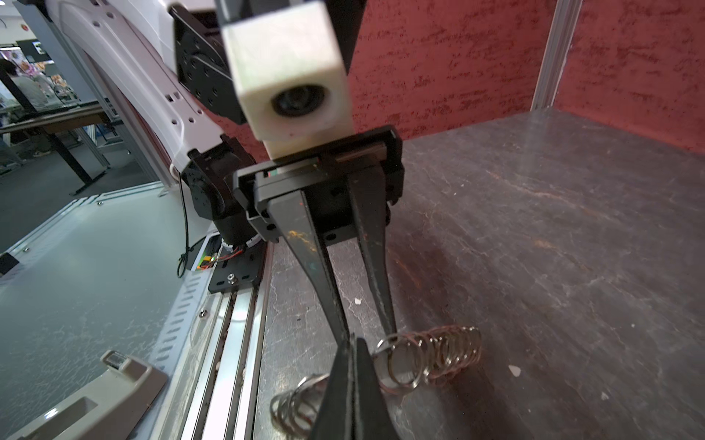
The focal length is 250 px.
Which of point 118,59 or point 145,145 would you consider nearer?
point 118,59

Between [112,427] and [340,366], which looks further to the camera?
[112,427]

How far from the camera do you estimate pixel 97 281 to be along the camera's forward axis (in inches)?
15.56

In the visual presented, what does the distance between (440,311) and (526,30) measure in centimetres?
69.4

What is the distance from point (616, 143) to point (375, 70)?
1.636ft

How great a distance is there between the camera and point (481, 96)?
0.668 metres

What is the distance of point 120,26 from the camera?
0.893 ft

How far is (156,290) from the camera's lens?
14.16 inches

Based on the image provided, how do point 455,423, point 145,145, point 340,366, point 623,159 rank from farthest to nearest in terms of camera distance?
point 145,145
point 623,159
point 455,423
point 340,366

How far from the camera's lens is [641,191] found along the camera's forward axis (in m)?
0.355

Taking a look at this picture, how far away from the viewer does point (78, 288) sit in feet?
1.272

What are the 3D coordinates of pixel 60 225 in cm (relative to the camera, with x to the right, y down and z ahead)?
(-66.3, 2.6, 57.0)

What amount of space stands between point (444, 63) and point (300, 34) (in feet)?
2.191

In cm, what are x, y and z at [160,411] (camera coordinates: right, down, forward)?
(-17.8, 17.7, 23.5)

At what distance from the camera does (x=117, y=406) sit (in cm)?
21.5

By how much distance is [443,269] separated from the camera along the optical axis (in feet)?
1.011

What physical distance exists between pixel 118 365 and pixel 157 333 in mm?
78
